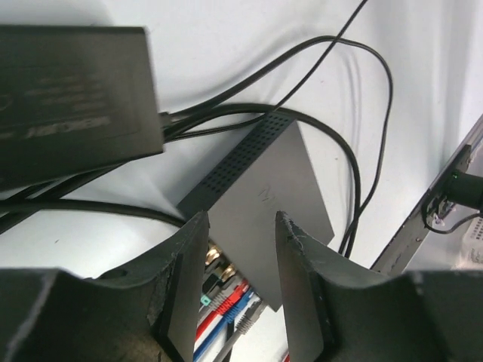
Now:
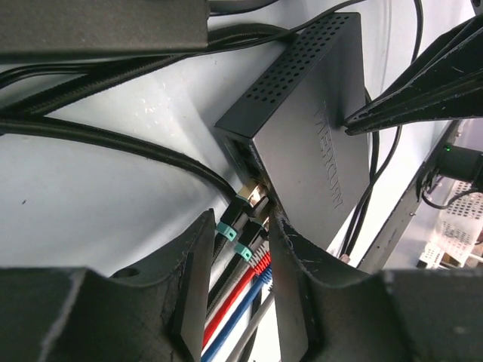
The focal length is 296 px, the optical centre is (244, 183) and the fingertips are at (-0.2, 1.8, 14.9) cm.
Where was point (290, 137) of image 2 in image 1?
[239, 210]
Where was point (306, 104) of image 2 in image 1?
[252, 185]
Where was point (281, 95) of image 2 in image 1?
[226, 185]
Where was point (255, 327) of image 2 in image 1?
[230, 348]
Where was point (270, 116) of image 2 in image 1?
[217, 198]
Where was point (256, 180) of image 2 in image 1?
[211, 243]
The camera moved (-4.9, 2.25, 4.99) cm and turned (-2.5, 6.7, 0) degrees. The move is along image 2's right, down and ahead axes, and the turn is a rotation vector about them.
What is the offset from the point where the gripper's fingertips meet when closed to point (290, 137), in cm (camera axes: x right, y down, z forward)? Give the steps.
Match in image 1: (239, 210)
Lens distortion: small
With the camera's turn undone = (239, 210) rotated by (2.5, -6.7, 0) degrees = (204, 197)
Parallax in x = 204 − 290 = -86 px
Pixels from centre = 204 − 244 = -40 px
Depth = (focal length × move right − pixels from centre × move ahead) ÷ parallax = (296 × (-4.9) − (-40) × 4.99) ÷ (-86) = (-1450.4 − (-199.6)) ÷ (-86) = -1250.8 ÷ (-86) = 14.5 cm
Right of the camera = (x − centre x) × depth ÷ focal length = (290 − 244) × 14.5 ÷ 296 = 2.3 cm
Down from the camera = (y − centre y) × depth ÷ focal length = (137 − 183) × 14.5 ÷ 296 = -2.3 cm
Offset = (right, down, depth) − fingertips = (2.3, -2.3, 14.5) − (-0.2, 1.8, 14.9) = (2.5, -4.1, -0.4) cm
Would closing now pinch that exact spot? no
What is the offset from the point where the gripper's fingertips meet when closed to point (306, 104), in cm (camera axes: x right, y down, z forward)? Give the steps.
Match in image 1: (252, 185)
Lens distortion: small
With the camera's turn undone = (252, 185) rotated by (2.5, -6.7, 0) degrees = (217, 172)
Parallax in x = 217 − 306 = -89 px
Pixels from centre = 217 − 244 = -27 px
Depth = (focal length × move right − pixels from centre × move ahead) ÷ parallax = (296 × (-4.9) − (-27) × 4.99) ÷ (-89) = (-1450.4 − (-134.73)) ÷ (-89) = -1315.67 ÷ (-89) = 14.8 cm
Right of the camera = (x − centre x) × depth ÷ focal length = (306 − 244) × 14.8 ÷ 296 = 3.1 cm
Down from the camera = (y − centre y) × depth ÷ focal length = (104 − 183) × 14.8 ÷ 296 = -4.0 cm
Offset = (right, down, depth) − fingertips = (3.1, -4.0, 14.8) − (-0.2, 1.8, 14.9) = (3.3, -5.8, -0.1) cm
Would closing now pinch that exact spot? no
